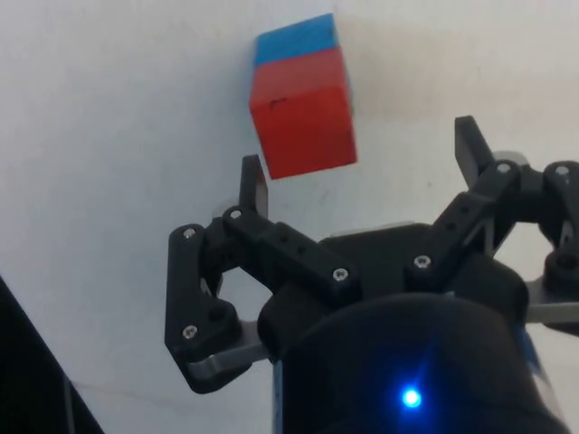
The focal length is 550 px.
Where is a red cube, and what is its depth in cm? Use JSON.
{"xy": [303, 112], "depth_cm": 28.1}
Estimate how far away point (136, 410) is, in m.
0.64
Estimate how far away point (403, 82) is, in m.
0.37
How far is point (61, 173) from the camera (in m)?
0.43
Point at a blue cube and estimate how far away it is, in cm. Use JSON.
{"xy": [298, 39], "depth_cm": 33.0}
